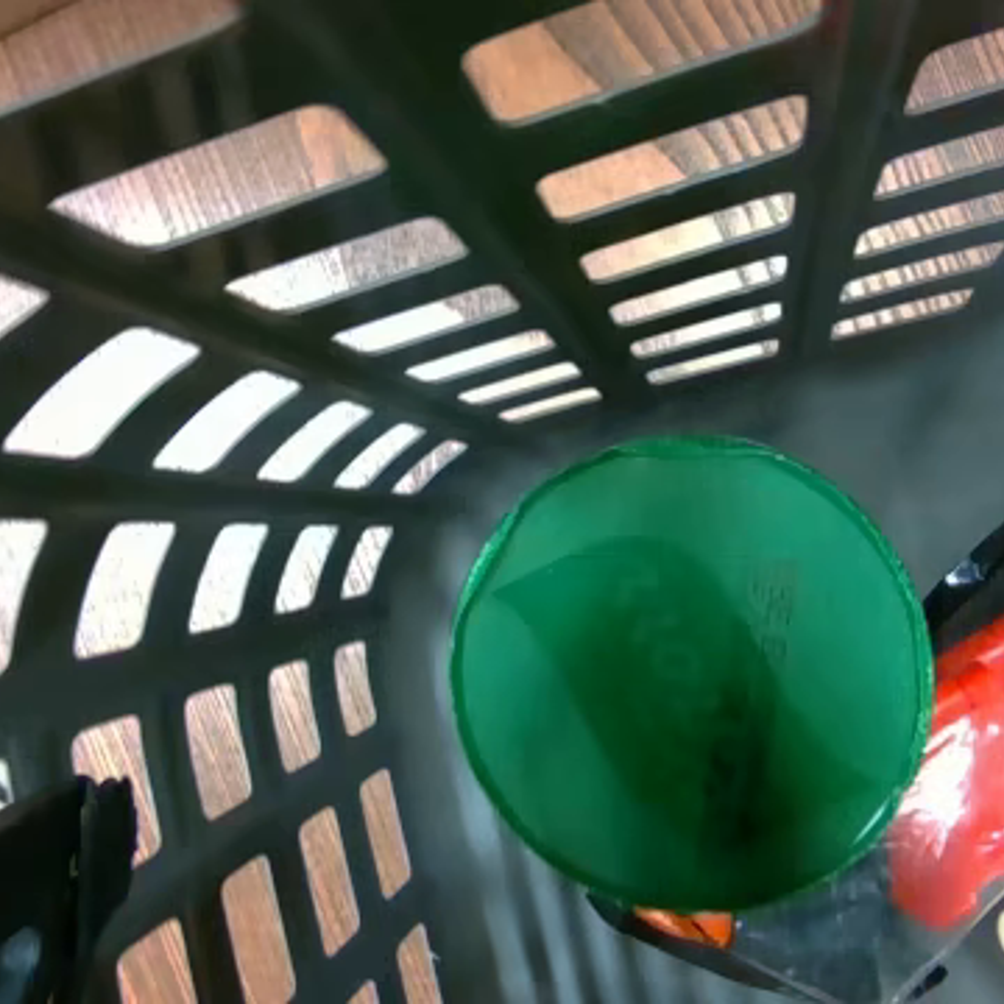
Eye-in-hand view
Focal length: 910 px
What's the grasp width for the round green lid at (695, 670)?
7 cm wide.
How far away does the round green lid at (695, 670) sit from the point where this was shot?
13 cm from the camera.
